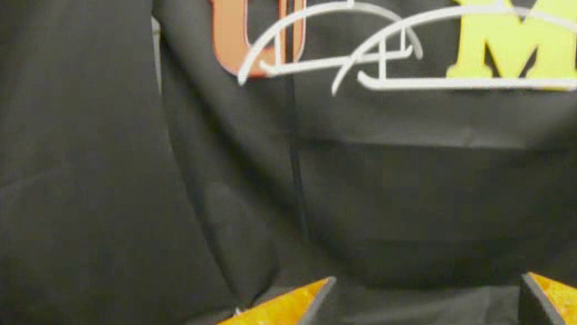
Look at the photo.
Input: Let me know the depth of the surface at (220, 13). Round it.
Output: ~87 cm
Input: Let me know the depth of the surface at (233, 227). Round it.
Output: ~118 cm
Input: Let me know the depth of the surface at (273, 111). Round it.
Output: ~96 cm
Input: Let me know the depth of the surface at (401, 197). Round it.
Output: ~97 cm
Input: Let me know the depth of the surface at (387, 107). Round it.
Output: ~85 cm
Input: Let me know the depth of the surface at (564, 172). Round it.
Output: ~75 cm
